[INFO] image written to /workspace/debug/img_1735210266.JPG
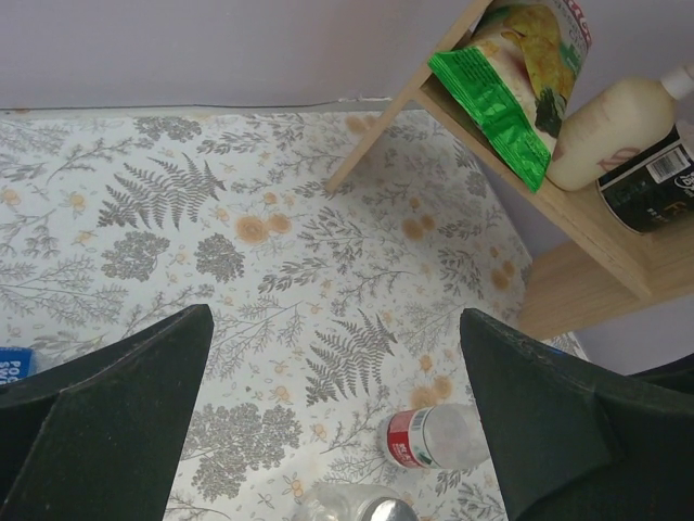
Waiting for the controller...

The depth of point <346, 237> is sixty centimetres.
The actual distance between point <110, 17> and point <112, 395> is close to forty-nine centimetres.
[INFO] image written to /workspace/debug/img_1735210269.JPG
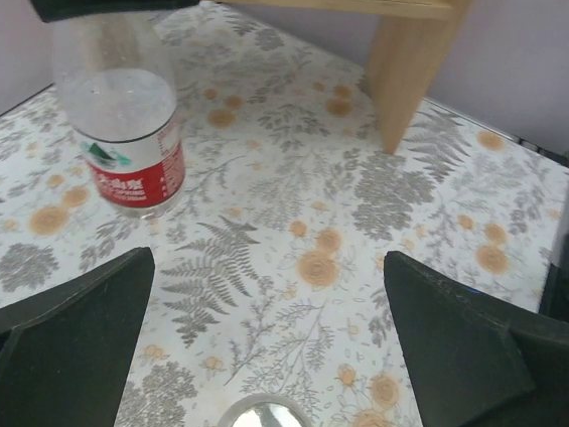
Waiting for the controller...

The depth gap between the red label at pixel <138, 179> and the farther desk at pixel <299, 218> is twenty-five centimetres.
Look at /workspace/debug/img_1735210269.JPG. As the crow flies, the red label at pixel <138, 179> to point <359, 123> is forty-three centimetres.
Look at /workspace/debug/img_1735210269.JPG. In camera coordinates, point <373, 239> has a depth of forty-nine centimetres.
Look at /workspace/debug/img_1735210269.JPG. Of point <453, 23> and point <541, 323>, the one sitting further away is point <453, 23>.
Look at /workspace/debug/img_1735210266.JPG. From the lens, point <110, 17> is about forty-four centimetres away.
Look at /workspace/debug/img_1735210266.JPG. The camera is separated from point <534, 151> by forty-five centimetres.
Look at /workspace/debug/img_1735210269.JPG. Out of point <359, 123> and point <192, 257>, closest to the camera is point <192, 257>.
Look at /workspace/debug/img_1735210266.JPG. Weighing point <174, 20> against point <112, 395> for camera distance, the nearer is point <112, 395>.
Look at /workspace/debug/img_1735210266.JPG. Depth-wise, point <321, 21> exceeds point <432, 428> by fourteen centimetres.
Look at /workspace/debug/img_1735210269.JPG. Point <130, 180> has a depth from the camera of twenty-four centimetres.
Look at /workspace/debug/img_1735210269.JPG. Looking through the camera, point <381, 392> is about thirty-nine centimetres away.
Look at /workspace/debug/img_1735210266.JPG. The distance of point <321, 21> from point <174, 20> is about nineteen centimetres.
